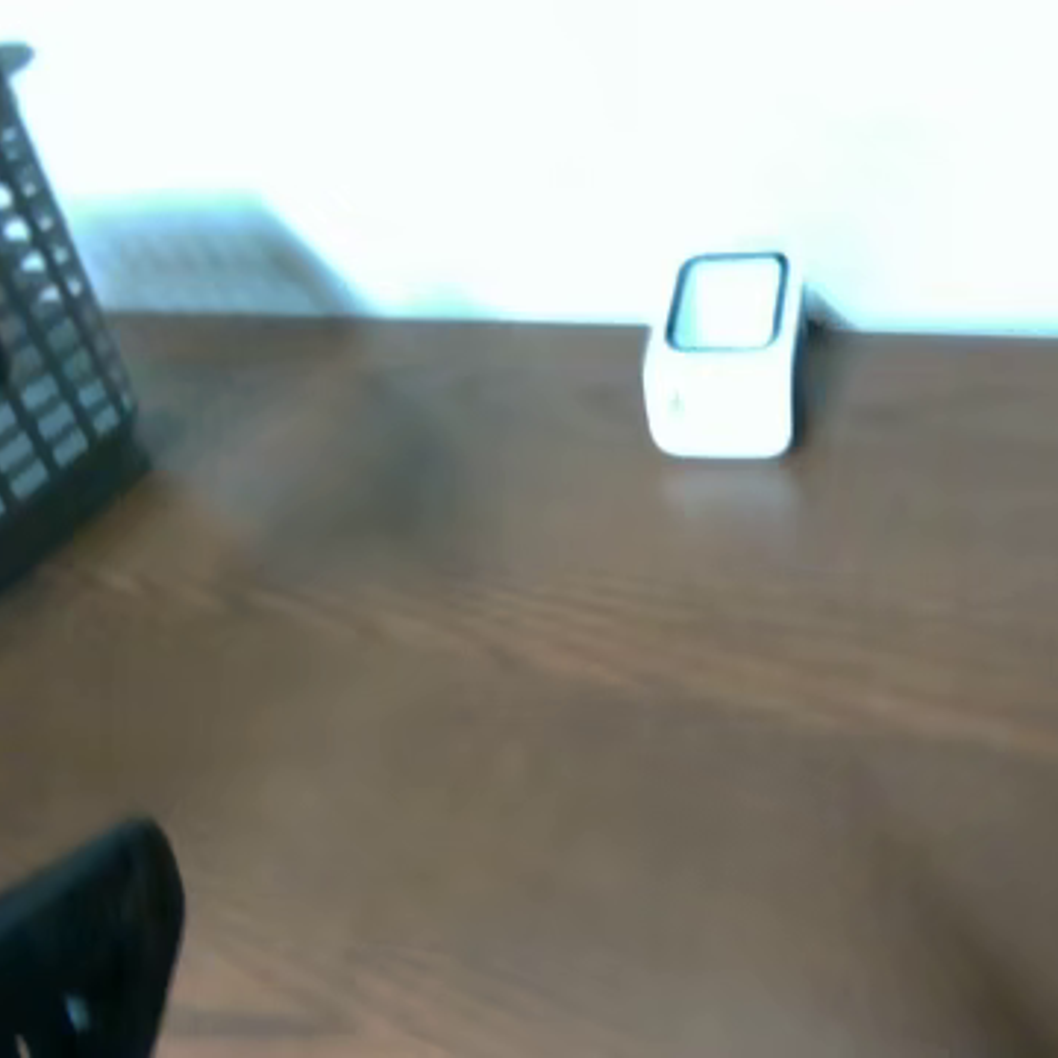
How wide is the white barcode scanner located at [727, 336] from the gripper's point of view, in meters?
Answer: 0.088m
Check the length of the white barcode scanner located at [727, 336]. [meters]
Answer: 0.132m
